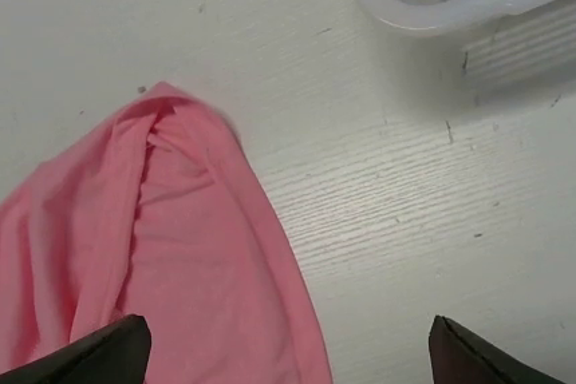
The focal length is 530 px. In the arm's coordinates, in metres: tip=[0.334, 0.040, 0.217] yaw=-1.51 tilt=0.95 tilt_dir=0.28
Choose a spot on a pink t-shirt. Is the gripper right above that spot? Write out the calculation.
Pink t-shirt: at (148, 221)
Spot straight below the gripper: (391, 304)
Error right in the picture ~ -0.180 m
Error up in the picture ~ 0.059 m
Picture right, in the arm's axes = (cos(yaw), sin(yaw)) = (cos(-1.51), sin(-1.51)) = (0.061, -0.998)
Picture up, in the arm's axes = (-sin(yaw), cos(yaw)) = (0.998, 0.061)
Move = error right * picture right + error up * picture up = -0.180 * (0.061, -0.998) + 0.059 * (0.998, 0.061) = (0.048, 0.183) m
Target = tip + move = (0.334, 0.040) + (0.048, 0.183) = (0.382, 0.223) m
Length of the move = sqrt(0.048**2 + 0.183**2) = 0.189 m
Lined up (within 0.02 m)? 0.189 >= 0.02, so no
